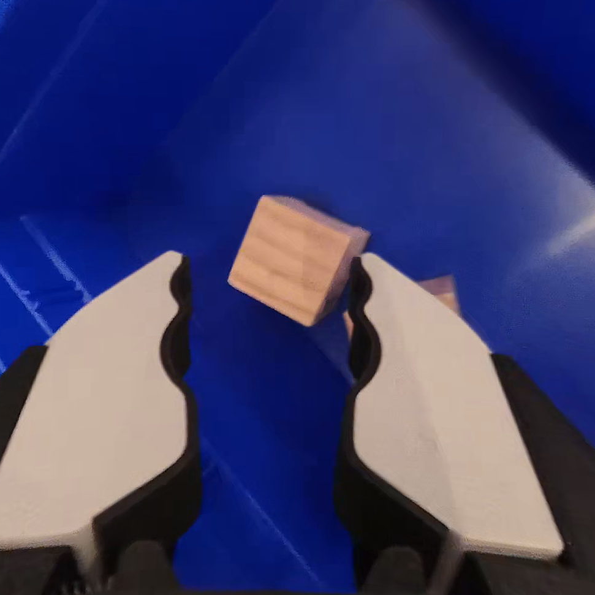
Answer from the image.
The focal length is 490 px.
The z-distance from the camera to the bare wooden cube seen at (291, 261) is 18.6 centimetres.
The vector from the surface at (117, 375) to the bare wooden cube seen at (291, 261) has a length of 10.9 centimetres.
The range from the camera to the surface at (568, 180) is 19.1 centimetres.
